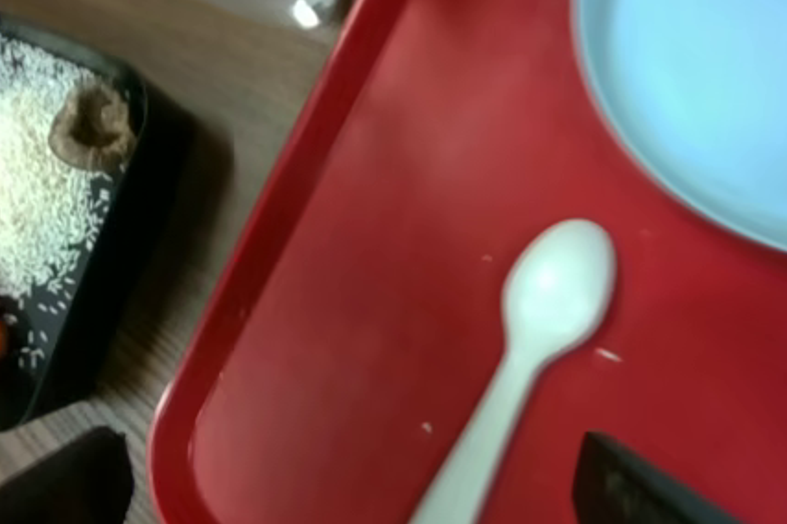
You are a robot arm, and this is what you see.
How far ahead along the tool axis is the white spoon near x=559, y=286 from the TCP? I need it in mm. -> Approximately 119 millimetres.
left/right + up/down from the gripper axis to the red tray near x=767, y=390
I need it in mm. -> Right by 139 millimetres, then down by 56 millimetres.
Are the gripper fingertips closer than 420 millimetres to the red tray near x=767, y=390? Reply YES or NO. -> YES.
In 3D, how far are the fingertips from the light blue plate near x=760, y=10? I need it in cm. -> Approximately 21.8 centimetres.
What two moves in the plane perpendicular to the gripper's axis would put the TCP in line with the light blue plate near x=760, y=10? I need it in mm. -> Right by 145 millimetres, then up by 58 millimetres.
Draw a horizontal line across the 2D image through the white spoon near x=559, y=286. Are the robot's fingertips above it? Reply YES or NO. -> NO.
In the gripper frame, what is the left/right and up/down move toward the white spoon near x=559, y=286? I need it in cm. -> Right by 7.7 centimetres, then down by 3.5 centimetres.
